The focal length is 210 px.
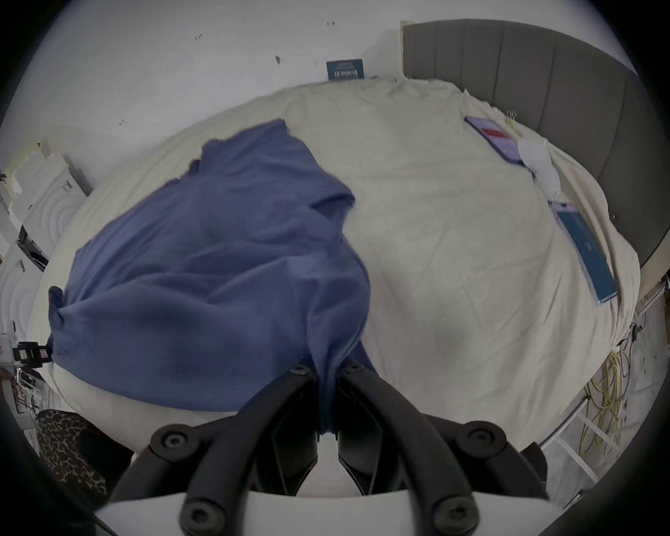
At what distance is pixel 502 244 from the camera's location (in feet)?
0.494

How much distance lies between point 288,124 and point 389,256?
355mm

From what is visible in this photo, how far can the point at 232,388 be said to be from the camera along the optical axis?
0.122 meters

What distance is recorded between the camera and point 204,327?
0.138 m

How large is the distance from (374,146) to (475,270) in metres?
0.208

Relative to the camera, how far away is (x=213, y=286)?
157 mm

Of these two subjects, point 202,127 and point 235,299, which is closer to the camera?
point 235,299

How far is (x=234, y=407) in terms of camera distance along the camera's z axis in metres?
0.116

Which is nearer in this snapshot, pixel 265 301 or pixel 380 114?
pixel 265 301

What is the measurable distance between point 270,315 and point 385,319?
0.079 meters

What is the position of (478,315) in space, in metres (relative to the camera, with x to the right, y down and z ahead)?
(0.103, 0.034, 0.125)

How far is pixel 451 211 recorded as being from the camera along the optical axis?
0.578ft

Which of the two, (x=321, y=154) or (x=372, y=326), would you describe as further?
(x=321, y=154)

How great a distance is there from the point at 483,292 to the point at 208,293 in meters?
0.220

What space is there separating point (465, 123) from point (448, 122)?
4.2cm

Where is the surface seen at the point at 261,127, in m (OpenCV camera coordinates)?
(-0.131, -0.252, 0.304)

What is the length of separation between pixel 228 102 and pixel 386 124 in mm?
962

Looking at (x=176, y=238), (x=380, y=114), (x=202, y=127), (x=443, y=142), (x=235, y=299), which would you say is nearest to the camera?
(x=235, y=299)

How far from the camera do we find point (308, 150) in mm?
254

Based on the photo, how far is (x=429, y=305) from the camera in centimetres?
13.5

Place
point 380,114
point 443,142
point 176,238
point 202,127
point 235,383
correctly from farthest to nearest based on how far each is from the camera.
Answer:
point 202,127, point 380,114, point 443,142, point 176,238, point 235,383

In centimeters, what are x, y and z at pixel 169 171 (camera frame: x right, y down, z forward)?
(-36.4, -21.2, 33.0)

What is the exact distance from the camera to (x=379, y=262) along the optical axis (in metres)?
0.157
